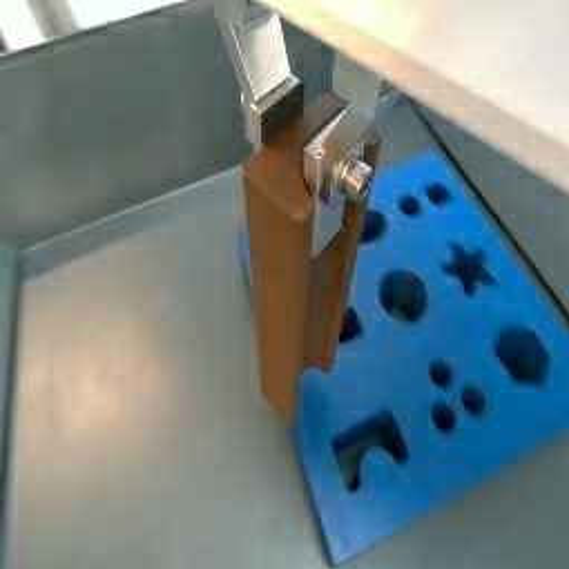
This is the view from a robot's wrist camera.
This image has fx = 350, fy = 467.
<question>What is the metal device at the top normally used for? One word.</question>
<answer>Gripping</answer>
<question>Is the blue board at pixel [391, 369] more remote from the camera than the surface at [226, 400]?</question>
<answer>No</answer>
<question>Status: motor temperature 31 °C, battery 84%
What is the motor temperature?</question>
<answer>31 °C</answer>
<question>What's the camera depth reading for the surface at [509, 81]?</question>
<answer>6.3 cm</answer>
<question>Looking at this photo, what's the depth of the point at pixel [291, 268]?</question>
<answer>13.2 cm</answer>
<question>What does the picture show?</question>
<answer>A metal gripper holds a brown block with a shaped profile above a blue board with cut-out holes.</answer>
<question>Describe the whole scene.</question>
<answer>A metal gripper holds a long brown piece upright inside a grey bin or enclosure. Beneath it, on the right, lies a blue board with holes of various shapes, including a star, a hexagon and circles. A pale, out-of-focus surface crosses the top right corner.</answer>
